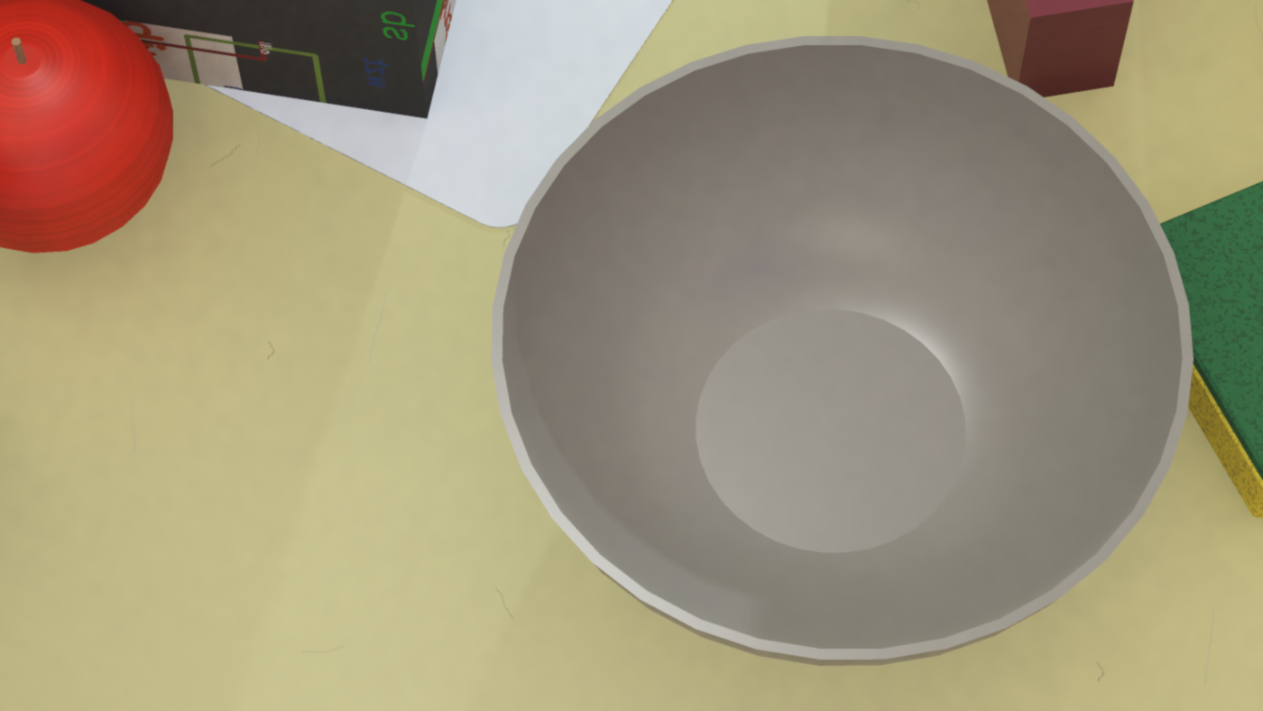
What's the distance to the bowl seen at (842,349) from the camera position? 96.8 centimetres
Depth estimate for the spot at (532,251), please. 92.4 centimetres
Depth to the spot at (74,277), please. 98.5 centimetres
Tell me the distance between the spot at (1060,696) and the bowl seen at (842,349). 12.1 centimetres
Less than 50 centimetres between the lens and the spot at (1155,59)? no
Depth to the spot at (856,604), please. 92.4 centimetres
